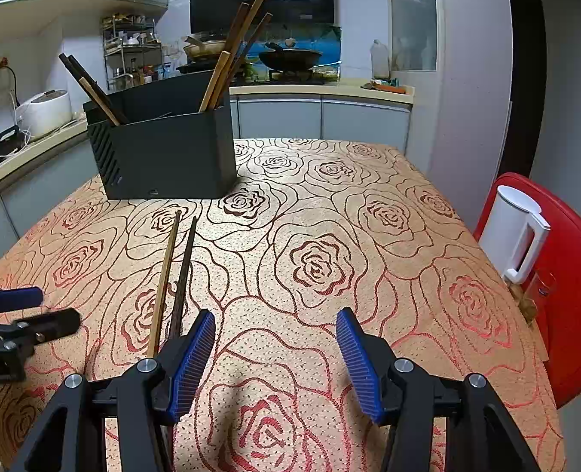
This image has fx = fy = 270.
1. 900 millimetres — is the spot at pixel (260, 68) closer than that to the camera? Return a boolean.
false
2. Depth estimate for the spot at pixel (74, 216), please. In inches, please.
12.1 inches
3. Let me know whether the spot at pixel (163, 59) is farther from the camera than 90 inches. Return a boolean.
false
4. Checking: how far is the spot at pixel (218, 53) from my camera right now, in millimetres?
1087 millimetres
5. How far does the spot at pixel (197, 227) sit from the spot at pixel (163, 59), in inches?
70.6 inches
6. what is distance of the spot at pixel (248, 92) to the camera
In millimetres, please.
1024 millimetres
